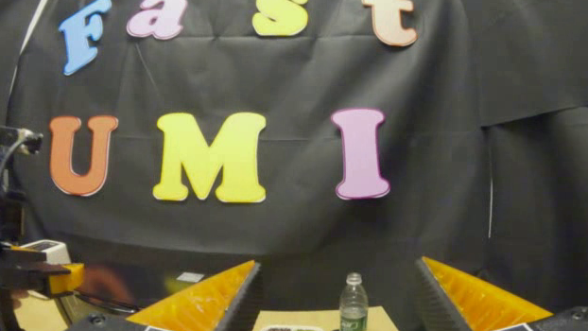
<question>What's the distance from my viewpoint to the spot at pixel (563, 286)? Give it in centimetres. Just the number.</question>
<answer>50.4</answer>
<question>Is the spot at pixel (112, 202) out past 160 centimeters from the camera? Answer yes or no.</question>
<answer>no</answer>
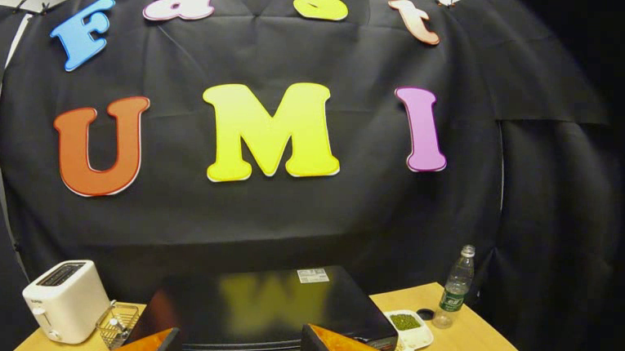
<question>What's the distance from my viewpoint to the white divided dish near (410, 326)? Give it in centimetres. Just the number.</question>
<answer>44.3</answer>
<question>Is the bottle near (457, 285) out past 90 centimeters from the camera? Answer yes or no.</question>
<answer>no</answer>
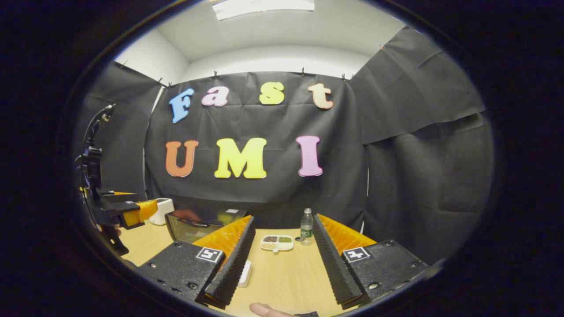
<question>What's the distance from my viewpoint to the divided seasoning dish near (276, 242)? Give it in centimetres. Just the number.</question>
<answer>60.6</answer>
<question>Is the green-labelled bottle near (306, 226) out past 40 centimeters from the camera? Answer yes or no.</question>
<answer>yes</answer>
